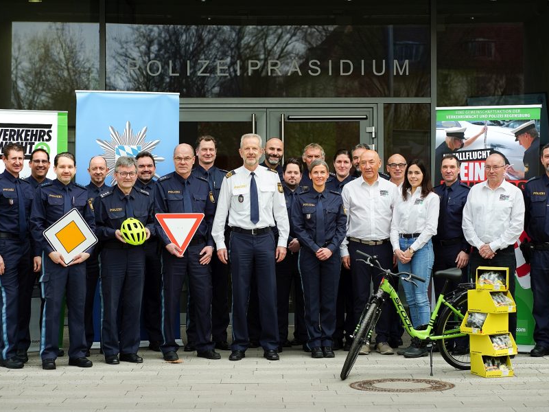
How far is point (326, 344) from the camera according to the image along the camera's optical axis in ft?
27.7

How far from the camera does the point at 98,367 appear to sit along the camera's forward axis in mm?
7948

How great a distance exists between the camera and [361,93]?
10954 millimetres

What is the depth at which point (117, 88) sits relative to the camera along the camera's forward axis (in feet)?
35.6

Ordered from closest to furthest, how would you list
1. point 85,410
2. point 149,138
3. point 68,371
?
point 85,410 → point 68,371 → point 149,138

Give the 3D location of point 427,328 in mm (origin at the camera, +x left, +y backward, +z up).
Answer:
(-1387, -7659, -1108)

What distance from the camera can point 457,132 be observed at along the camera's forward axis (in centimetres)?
945

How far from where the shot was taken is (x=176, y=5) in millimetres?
10954

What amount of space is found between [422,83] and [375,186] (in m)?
2.83

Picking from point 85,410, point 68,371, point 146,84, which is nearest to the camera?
point 85,410

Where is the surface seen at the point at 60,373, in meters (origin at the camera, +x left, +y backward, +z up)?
(1.92, -7.64, -1.51)

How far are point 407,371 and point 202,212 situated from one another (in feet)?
8.38

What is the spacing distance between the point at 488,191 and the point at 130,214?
11.6 feet

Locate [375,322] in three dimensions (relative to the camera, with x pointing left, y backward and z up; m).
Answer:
(-0.87, -7.32, -1.00)

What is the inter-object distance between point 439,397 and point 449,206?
268 centimetres

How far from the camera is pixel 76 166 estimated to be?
9123 millimetres

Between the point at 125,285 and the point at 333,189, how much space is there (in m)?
2.38

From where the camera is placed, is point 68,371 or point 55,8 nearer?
point 68,371

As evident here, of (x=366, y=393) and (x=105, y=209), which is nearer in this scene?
(x=366, y=393)

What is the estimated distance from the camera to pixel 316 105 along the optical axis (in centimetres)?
1089

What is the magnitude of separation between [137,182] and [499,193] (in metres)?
3.63

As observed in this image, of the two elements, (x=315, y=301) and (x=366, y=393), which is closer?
(x=366, y=393)

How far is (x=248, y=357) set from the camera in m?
8.47
